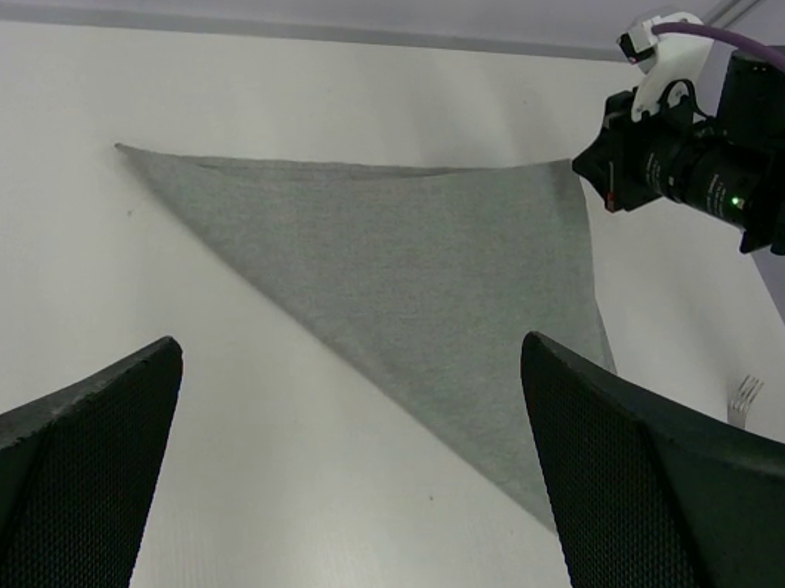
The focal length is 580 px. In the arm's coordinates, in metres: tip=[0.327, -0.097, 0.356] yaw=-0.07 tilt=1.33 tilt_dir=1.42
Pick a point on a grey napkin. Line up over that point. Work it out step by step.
Grey napkin: at (423, 272)
Going straight down, the gripper lands at: (203, 464)
Gap right in the picture: about 0.195 m
Gap up in the picture: about 0.188 m
Picture right, in the arm's axes = (cos(yaw), sin(yaw)) = (cos(-0.07), sin(-0.07)) = (0.998, -0.070)
Picture up, in the arm's axes = (-sin(yaw), cos(yaw)) = (0.070, 0.998)
Move = gap right * picture right + gap up * picture up = 0.195 * (0.998, -0.070) + 0.188 * (0.070, 0.998) = (0.208, 0.174) m
Target = tip + move = (0.327, -0.097) + (0.208, 0.174) = (0.535, 0.077) m
Distance to move = sqrt(0.208^2 + 0.174^2) = 0.271 m
Lined up to begin with (within 0.02 m)? 0.271 >= 0.02, so no
